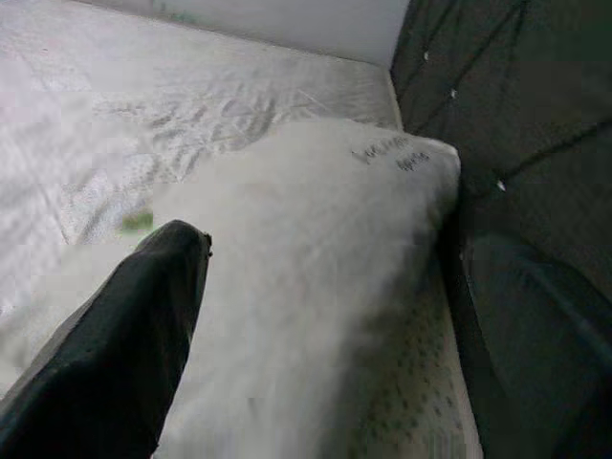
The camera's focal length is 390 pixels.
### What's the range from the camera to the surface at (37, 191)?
56.6 cm

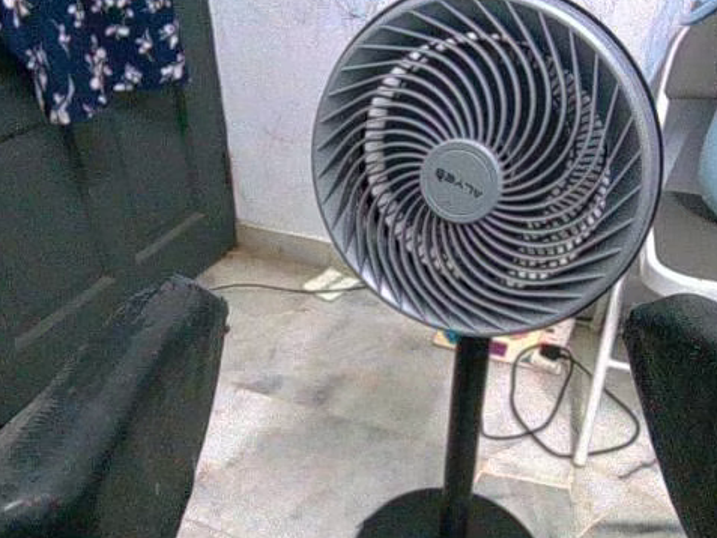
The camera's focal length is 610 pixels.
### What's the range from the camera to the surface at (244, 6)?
126.8 cm

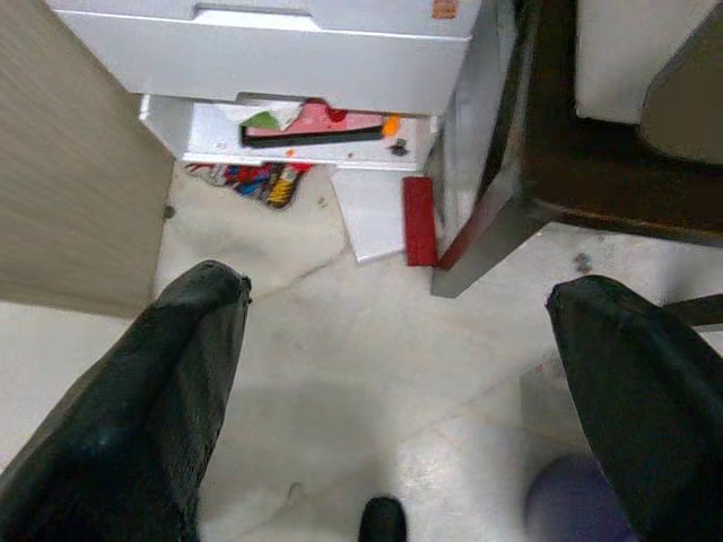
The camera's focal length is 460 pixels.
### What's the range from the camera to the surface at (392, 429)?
67.0 cm

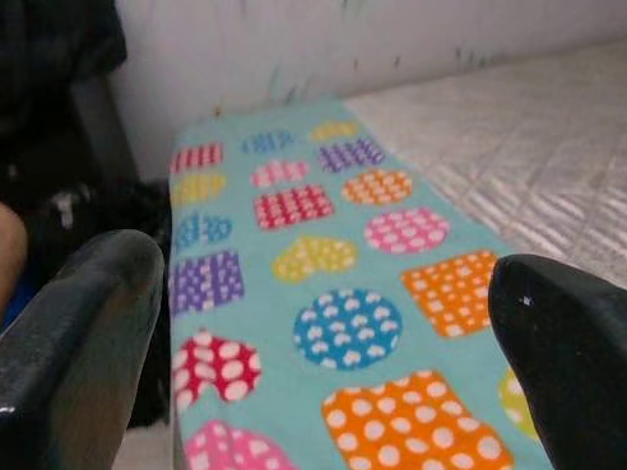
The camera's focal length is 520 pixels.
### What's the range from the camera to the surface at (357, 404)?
49.0 cm

